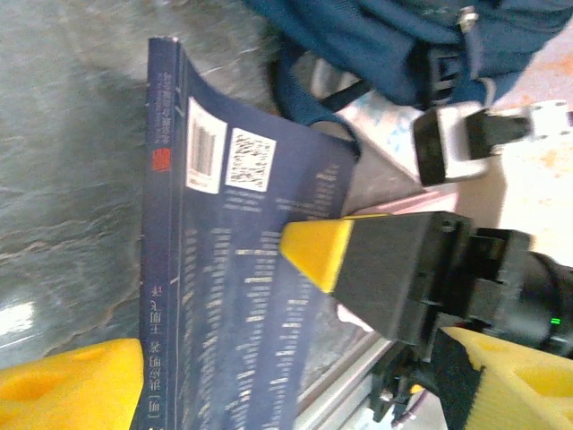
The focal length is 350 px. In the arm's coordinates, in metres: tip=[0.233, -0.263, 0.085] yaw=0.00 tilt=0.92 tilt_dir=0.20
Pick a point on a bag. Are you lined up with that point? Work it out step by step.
Bag: at (426, 53)
Where the gripper would land if lowered straight down: (139, 273)
Offset right in the picture ≈ 0.143 m
Offset up in the picture ≈ 0.088 m
Picture right, in the arm's axes = (cos(yaw), sin(yaw)) = (cos(0.00), sin(0.00)) = (1.000, 0.000)
Picture up, in the arm's axes = (-sin(yaw), cos(yaw)) = (0.000, 1.000)
Move = offset right × picture right + offset up × picture up = 0.143 × (1.000, 0.000) + 0.088 × (0.000, 1.000) = (0.143, 0.088) m
New position = tip + move = (0.233, -0.263) + (0.143, 0.088) = (0.376, -0.175) m
Distance to move = √(0.143² + 0.088²) = 0.168 m
Lined up (within 0.02 m)? 0.168 ≥ 0.02, so no
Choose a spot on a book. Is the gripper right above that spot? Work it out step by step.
Book: at (235, 172)
Where the gripper would land if lowered straight down: (139, 273)
Offset right in the picture ≈ 0.044 m
Offset up in the picture ≈ 0.035 m
Picture right, in the arm's axes = (cos(yaw), sin(yaw)) = (cos(0.00), sin(0.00)) = (1.000, 0.000)
Picture up, in the arm's axes = (-sin(yaw), cos(yaw)) = (0.000, 1.000)
Move = offset right × picture right + offset up × picture up = 0.044 × (1.000, 0.000) + 0.035 × (0.000, 1.000) = (0.044, 0.035) m
New position = tip + move = (0.233, -0.263) + (0.044, 0.035) = (0.277, -0.228) m
Distance to move = √(0.044² + 0.035²) = 0.056 m
Lined up (within 0.02 m)? 0.056 ≥ 0.02, so no
